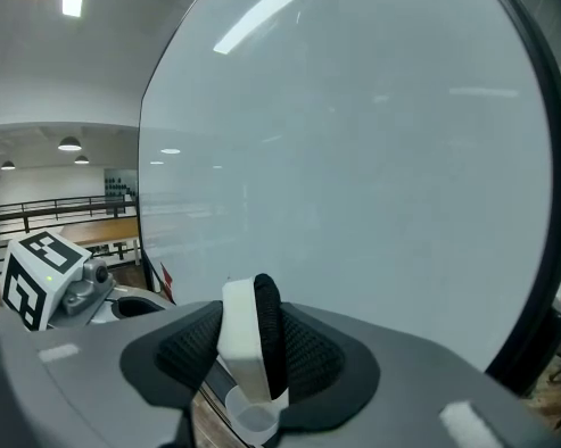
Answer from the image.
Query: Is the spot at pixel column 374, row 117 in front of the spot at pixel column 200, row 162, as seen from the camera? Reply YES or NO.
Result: YES
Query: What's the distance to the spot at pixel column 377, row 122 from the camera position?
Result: 0.096 meters
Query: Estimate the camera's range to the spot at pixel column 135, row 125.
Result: 1.700 meters
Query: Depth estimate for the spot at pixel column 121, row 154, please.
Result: 2.937 meters
